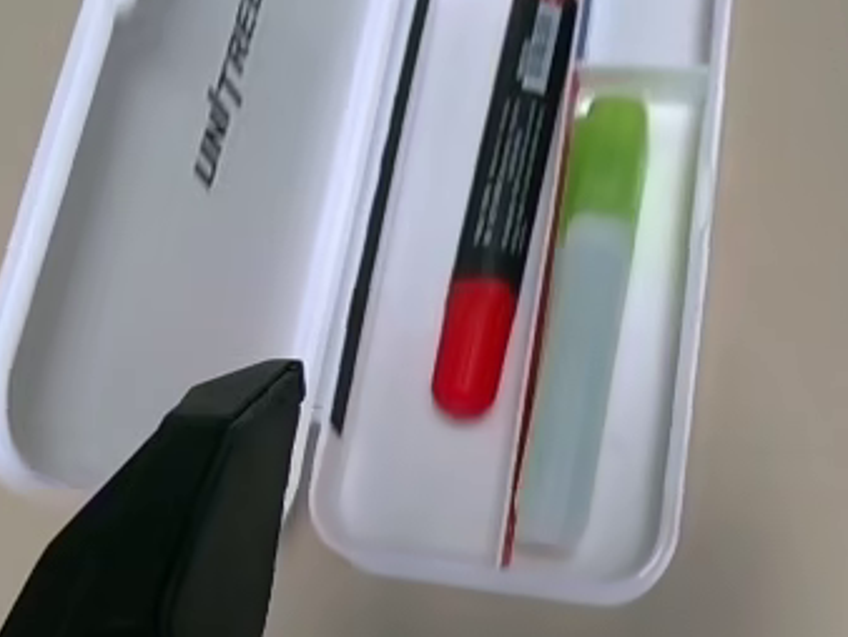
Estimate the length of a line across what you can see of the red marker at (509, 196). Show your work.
Actual size ≈ 1.7 cm
Edges: (473, 188), (539, 203)
Size in the image = √((539 − 473)² + (203 − 188)²) = 68 px
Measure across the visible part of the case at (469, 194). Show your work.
Actual size ≈ 15.0 cm
Edges: (55, 96), (707, 251)
Size in the image = √((707 − 55)² + (251 − 96)²) = 670 px
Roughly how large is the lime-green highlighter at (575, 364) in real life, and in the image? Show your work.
Actual size ≈ 11.3 cm
Edges: (548, 551), (616, 97)
Size in the image = √((616 − 548)² + (551 − 97)²) = 459 px
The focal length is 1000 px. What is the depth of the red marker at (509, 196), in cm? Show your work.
Depth = focal length × actual size ÷ size in the image = 1000 × 1.7 ÷ 68 = 25.0 cm
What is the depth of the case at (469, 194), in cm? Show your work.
Depth = focal length × actual size ÷ size in the image = 1000 × 15.0 ÷ 670 = 22.4 cm
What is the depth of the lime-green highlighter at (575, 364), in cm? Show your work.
Depth = focal length × actual size ÷ size in the image = 1000 × 11.3 ÷ 459 = 24.6 cm
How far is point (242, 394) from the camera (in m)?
0.107
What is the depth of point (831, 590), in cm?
22.2
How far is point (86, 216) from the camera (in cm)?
18.4
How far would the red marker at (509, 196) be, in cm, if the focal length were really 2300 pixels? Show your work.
Depth = focal length × actual size ÷ size in the image = 2300 × 1.7 ÷ 68 = 57.5 cm
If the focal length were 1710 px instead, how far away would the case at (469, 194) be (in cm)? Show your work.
Depth = focal length × actual size ÷ size in the image = 1710 × 15.0 ÷ 670 = 38.3 cm
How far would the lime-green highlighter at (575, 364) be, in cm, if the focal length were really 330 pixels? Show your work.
Depth = focal length × actual size ÷ size in the image = 330 × 11.3 ÷ 459 = 8.1 cm
